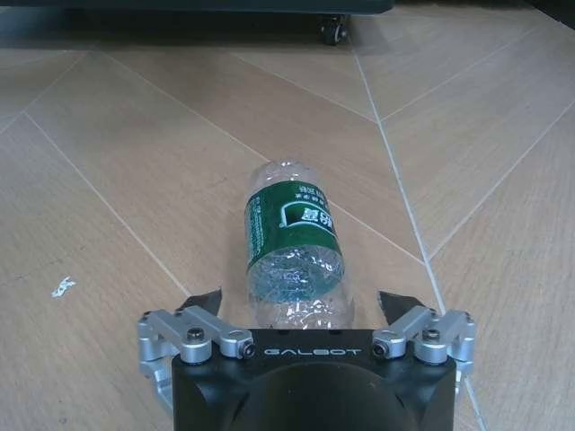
Say whether the spot at pixel column 137, row 77 is located less than 92 centimetres from the camera that shot this. Answer: yep
closer one? the spot at pixel column 508, row 20 / the spot at pixel column 100, row 171 Answer: spot at pixel column 100, row 171
Find the depth of the spot at pixel column 77, row 372. (in cm) Answer: 19.8
Compute the norm of the vector from the spot at pixel column 31, row 184 to the spot at pixel column 508, row 20. (in cm) Answer: 83.6
Report the depth value at the spot at pixel column 536, row 113. (in cm) Answer: 42.3
